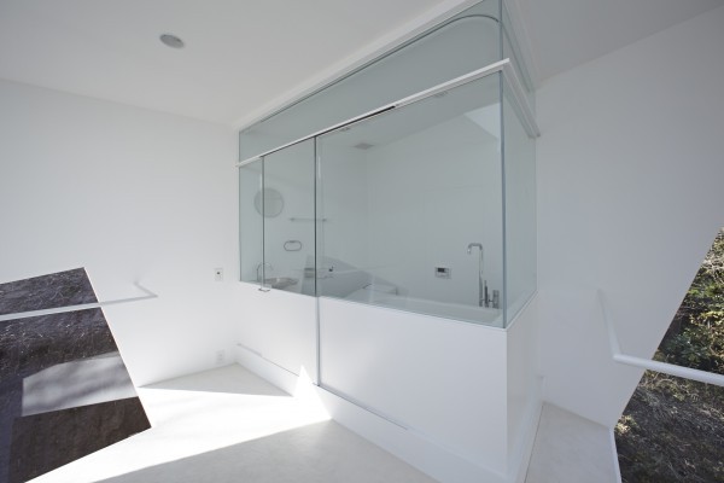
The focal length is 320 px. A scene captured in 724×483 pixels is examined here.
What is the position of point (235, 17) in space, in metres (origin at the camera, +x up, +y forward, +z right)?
(1.36, 1.92, -0.77)

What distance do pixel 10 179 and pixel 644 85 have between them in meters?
4.87

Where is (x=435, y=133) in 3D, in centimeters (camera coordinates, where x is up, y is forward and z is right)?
(91, 267, 62)

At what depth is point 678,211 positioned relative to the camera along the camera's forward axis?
205 cm

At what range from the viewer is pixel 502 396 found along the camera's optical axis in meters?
1.68

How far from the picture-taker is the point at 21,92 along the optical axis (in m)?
2.63

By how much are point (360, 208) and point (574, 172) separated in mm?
1805

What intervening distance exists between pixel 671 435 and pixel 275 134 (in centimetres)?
398

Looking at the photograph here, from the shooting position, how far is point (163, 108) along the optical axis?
3244 mm

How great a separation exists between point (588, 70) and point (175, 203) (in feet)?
13.0

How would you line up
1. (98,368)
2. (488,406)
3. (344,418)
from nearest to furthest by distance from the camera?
(488,406) → (344,418) → (98,368)

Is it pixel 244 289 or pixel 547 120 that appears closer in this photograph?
pixel 547 120

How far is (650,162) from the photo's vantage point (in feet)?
7.07

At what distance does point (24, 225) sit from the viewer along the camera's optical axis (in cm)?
264

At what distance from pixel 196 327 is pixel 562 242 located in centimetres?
374

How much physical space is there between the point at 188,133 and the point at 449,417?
367 centimetres

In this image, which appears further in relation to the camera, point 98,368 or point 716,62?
point 98,368

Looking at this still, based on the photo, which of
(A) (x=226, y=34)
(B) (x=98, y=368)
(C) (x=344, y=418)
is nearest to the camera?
(A) (x=226, y=34)

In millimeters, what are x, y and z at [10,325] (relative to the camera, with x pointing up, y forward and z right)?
(-676, 2555, -2837)

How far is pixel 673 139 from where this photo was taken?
6.77ft

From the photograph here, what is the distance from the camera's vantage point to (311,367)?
9.18 feet

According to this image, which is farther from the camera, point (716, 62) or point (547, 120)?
point (547, 120)

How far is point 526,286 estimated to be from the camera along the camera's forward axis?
2.34m
